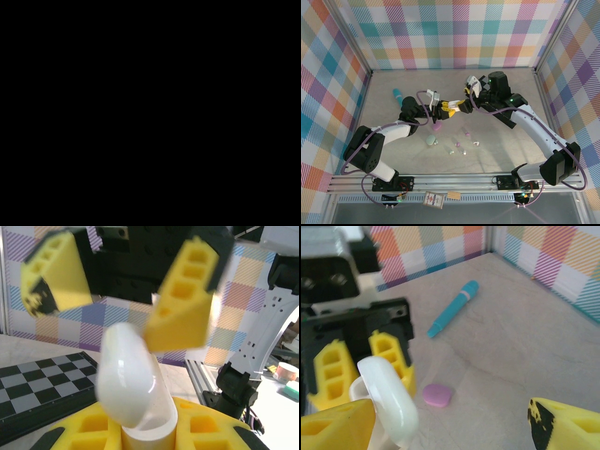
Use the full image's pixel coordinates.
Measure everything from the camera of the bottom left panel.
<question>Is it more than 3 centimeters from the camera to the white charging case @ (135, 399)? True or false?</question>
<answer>True.</answer>
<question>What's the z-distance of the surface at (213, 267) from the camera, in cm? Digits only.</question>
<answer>8.6</answer>
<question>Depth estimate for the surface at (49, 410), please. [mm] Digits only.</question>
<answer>352</answer>
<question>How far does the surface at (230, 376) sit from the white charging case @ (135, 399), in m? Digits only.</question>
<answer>0.427</answer>
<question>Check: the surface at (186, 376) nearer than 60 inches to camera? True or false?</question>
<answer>True.</answer>
